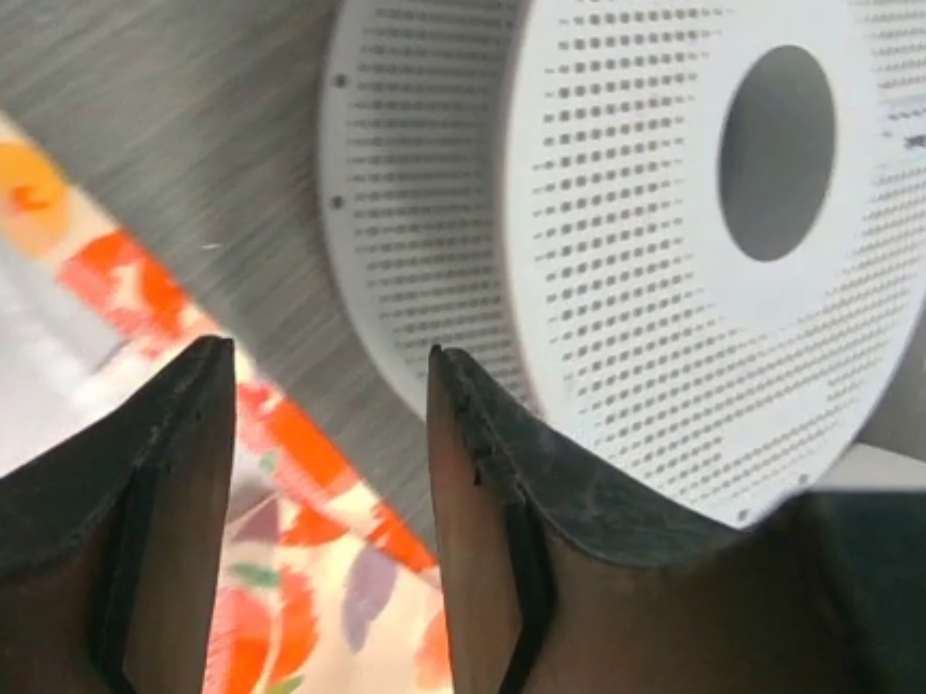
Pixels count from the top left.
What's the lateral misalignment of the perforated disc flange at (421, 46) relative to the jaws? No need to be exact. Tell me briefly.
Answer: About 1 inch right, I think.
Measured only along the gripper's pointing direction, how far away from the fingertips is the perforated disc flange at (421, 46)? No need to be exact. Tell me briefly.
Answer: 4 inches forward.
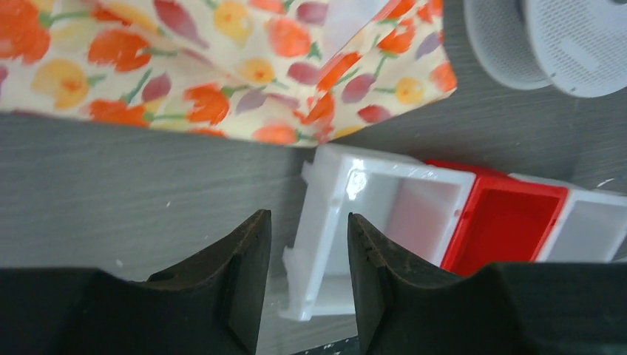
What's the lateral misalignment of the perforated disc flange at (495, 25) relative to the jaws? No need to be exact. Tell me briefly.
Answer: About 7 inches right, I think.
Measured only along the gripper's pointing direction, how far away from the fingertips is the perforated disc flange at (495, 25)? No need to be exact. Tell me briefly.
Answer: 9 inches forward.
